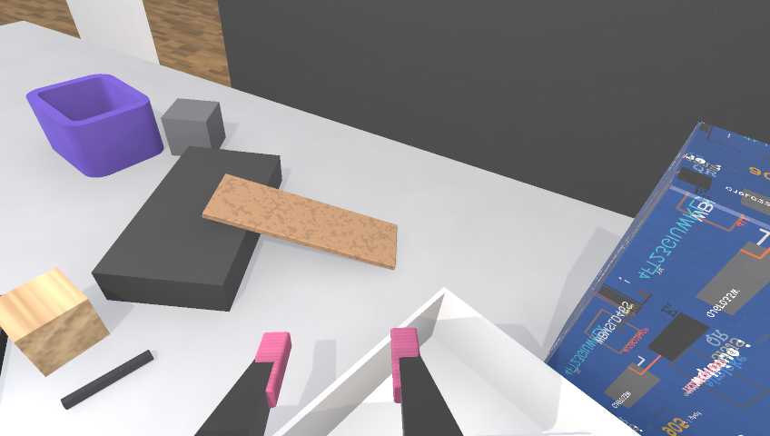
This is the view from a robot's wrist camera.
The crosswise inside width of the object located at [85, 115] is 5 centimeters.
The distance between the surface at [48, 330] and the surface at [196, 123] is 18 centimeters.
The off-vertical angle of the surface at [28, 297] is 90 degrees.
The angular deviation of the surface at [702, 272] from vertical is 0 degrees.
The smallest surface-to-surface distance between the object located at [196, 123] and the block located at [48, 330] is 15 centimeters.
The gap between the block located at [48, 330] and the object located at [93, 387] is 2 centimeters.
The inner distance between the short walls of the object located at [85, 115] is 6 centimeters.
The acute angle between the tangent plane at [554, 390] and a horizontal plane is 90 degrees.
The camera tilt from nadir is 49 degrees.
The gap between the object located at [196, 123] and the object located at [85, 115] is 1 centimeter.
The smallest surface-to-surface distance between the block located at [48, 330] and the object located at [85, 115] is 12 centimeters.
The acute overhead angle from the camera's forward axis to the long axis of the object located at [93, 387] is 42 degrees.
